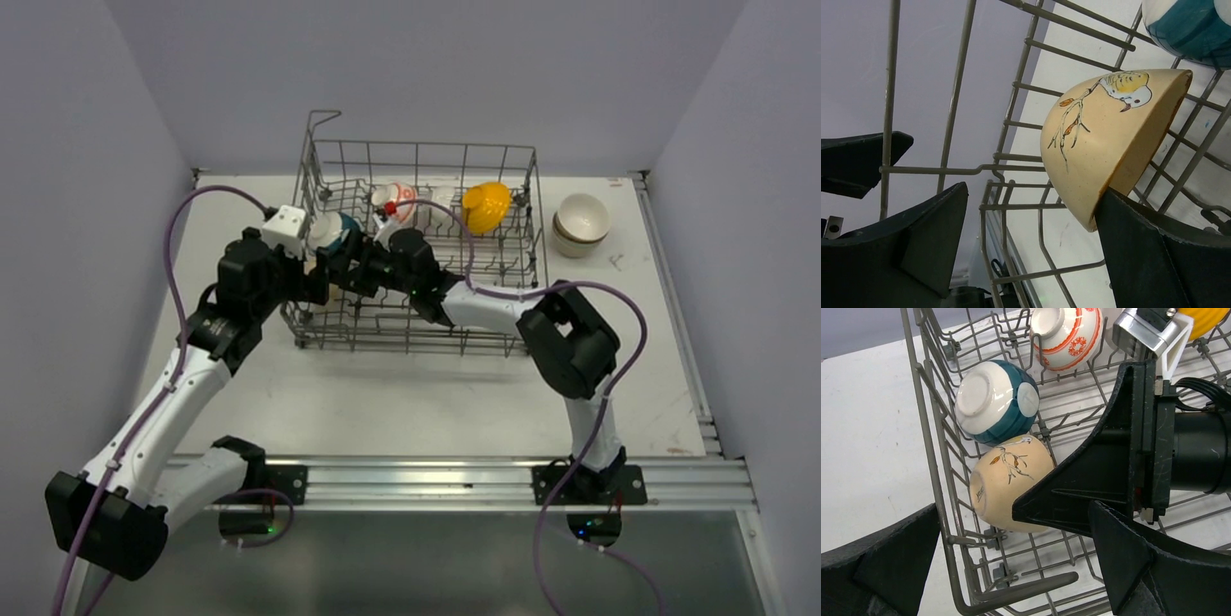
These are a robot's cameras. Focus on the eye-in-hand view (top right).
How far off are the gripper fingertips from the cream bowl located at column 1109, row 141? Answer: About 5.7 cm
